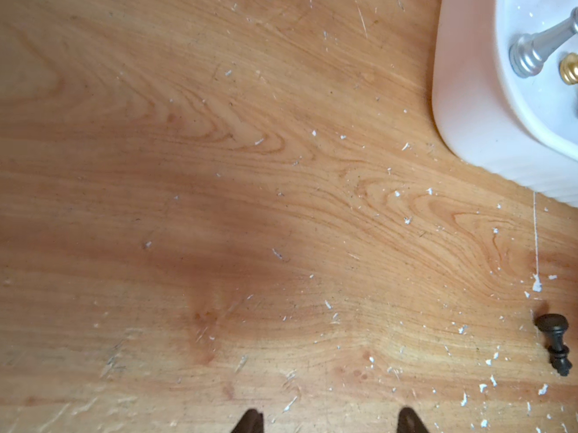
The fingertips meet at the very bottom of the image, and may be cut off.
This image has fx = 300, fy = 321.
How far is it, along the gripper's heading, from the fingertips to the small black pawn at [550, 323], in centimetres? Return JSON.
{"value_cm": 11.4}
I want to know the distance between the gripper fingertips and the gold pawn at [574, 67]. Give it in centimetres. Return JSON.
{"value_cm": 33.1}
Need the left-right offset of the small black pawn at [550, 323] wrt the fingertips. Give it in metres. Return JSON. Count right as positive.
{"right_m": 0.167}
